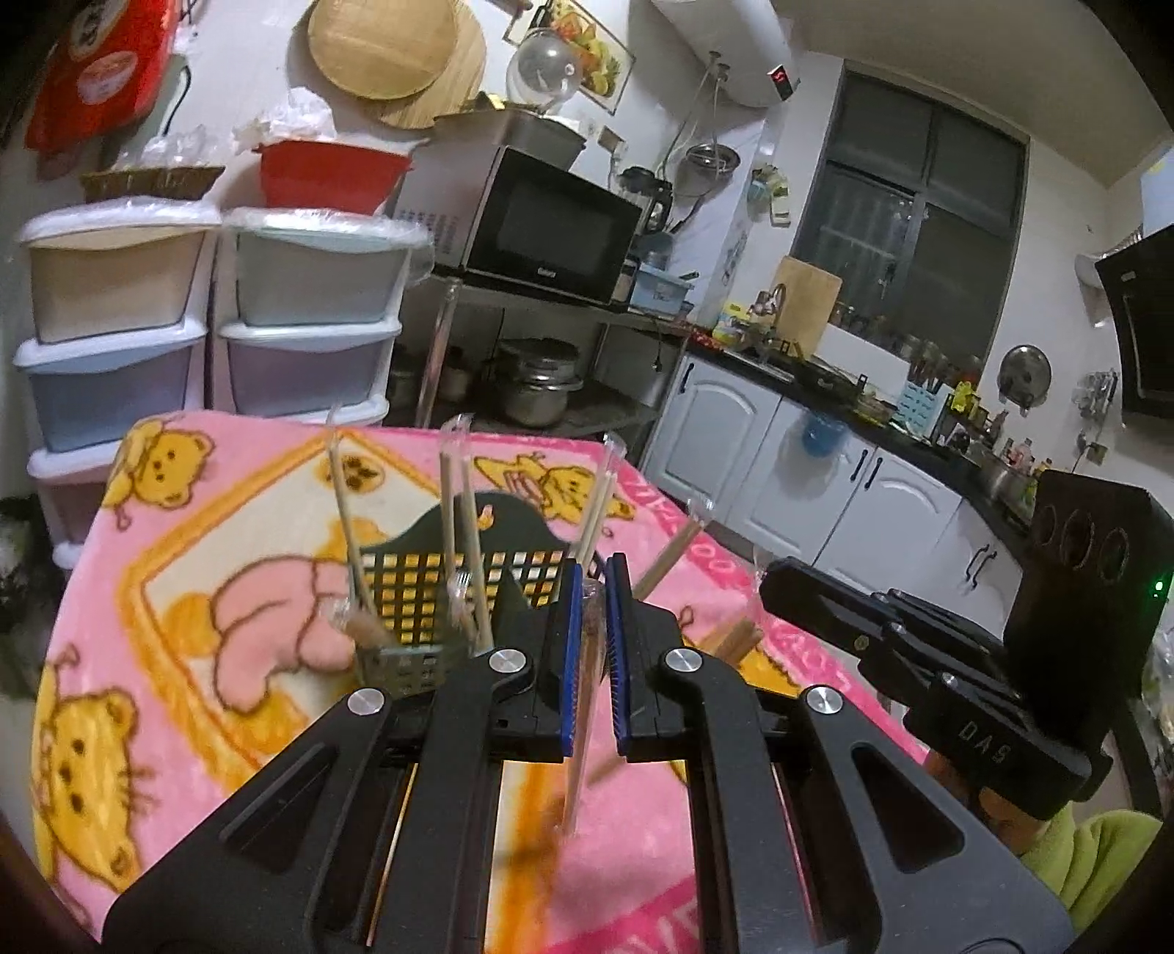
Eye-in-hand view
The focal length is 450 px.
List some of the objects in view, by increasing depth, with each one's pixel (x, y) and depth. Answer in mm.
plastic storage drawer: [297, 267], 514 mm
red plastic basin: [345, 177], 525 mm
plastic storage drawer: [292, 370], 613 mm
black microwave oven: [511, 216], 762 mm
stainless steel pot: [403, 389], 1025 mm
stainless steel pot: [527, 404], 1154 mm
wooden cutting board: [812, 293], 1844 mm

